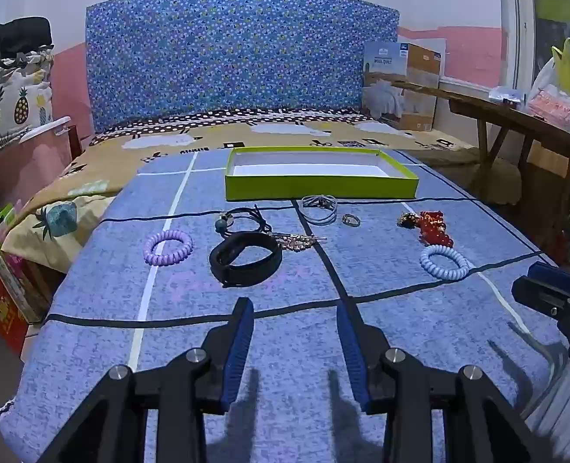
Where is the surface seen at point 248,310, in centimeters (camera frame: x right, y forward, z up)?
(-1.6, 10.9, -3.3)

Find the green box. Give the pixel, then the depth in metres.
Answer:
(320,190), 0.351 metres

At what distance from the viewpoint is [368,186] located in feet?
1.17

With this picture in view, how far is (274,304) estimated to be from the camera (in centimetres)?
19.5

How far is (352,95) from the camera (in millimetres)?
1557

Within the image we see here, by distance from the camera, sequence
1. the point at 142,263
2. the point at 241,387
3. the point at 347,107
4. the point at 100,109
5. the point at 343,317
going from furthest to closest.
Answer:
1. the point at 347,107
2. the point at 100,109
3. the point at 142,263
4. the point at 241,387
5. the point at 343,317

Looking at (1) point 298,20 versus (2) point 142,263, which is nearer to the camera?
(2) point 142,263

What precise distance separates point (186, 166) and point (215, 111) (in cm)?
110.3

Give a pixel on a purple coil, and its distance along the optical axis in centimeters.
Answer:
[168,247], 25.6 centimeters

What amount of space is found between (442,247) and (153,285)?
11.38 inches

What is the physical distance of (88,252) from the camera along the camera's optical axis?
0.764 feet

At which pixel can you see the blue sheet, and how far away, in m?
[298, 371], 0.147 m

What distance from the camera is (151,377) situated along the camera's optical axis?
0.07 metres

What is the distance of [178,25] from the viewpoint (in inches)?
41.59

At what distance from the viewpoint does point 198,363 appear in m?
0.07

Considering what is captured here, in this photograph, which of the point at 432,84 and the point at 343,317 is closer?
the point at 343,317

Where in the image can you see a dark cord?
(246, 219)

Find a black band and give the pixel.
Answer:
(246, 259)

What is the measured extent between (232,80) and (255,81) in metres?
0.13

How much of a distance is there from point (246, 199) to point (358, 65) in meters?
1.60

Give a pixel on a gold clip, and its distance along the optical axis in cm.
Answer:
[294,241], 27.0 cm

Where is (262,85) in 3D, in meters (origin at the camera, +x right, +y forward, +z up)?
(-0.135, 1.394, 0.853)

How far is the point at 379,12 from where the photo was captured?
1.26 meters
